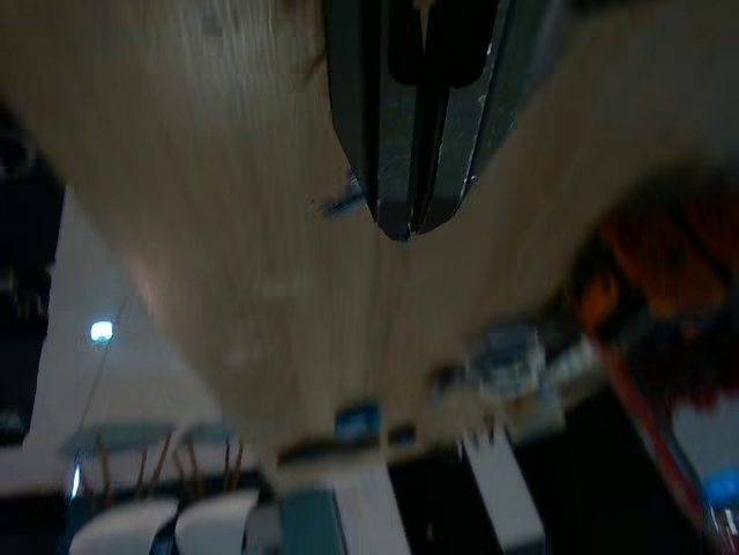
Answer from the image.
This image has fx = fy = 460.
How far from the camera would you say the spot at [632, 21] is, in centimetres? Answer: It's 19.7 centimetres away.
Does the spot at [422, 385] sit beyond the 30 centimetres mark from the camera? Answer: yes
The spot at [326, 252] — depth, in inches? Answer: It's about 11.1 inches away.
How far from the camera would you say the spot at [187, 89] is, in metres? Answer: It's roughly 0.169 metres from the lens.
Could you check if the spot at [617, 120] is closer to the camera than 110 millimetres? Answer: no
